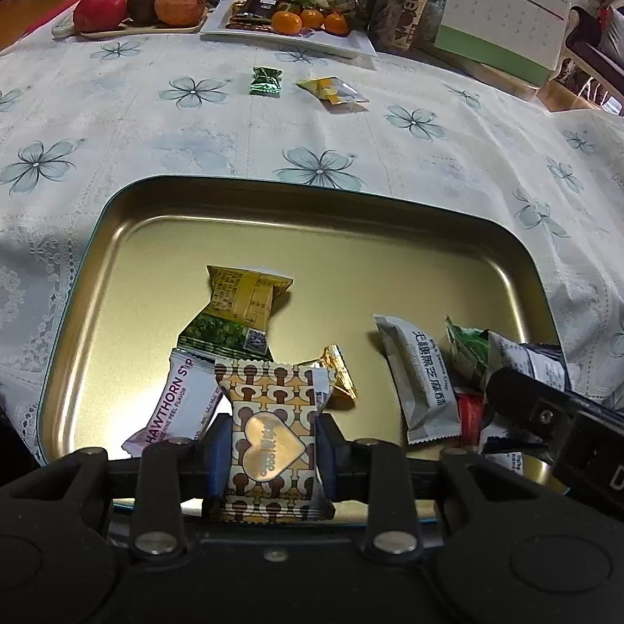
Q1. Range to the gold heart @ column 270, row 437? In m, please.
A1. 0.140 m

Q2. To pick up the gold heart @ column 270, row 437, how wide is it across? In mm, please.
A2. 21 mm

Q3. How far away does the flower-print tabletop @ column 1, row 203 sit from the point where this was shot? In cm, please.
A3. 26.5 cm

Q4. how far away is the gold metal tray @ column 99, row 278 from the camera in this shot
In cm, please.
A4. 23.5 cm

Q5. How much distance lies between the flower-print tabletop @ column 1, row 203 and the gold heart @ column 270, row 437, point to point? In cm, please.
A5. 29.3 cm

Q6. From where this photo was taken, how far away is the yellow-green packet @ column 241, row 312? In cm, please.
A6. 21.4 cm

